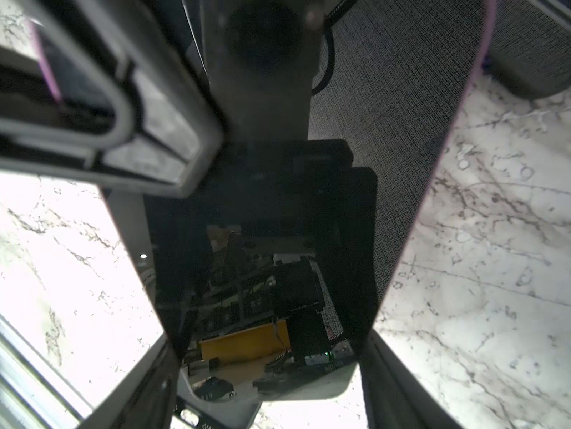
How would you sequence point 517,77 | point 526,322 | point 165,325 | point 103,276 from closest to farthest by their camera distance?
point 165,325, point 517,77, point 526,322, point 103,276

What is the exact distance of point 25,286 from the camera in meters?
0.17

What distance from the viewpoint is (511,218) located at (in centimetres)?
13.0

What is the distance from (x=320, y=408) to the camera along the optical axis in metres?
0.15

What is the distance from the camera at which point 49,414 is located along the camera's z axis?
18.1 centimetres

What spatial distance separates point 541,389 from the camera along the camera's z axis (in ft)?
0.46

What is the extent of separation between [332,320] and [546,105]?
14.2 cm

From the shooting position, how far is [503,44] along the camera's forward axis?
112 mm

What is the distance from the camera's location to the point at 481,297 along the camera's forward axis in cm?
13.7

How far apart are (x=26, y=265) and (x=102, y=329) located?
2.88 inches

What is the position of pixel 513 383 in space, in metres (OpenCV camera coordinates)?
(0.123, 0.086, 0.141)

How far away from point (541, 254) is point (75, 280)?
11.14 inches

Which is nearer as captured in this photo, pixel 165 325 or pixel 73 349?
pixel 165 325

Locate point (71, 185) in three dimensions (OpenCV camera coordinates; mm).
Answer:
(-146, -19, 154)

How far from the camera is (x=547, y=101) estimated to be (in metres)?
0.12

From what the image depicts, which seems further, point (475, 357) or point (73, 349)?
point (73, 349)

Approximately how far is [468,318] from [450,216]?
54 millimetres
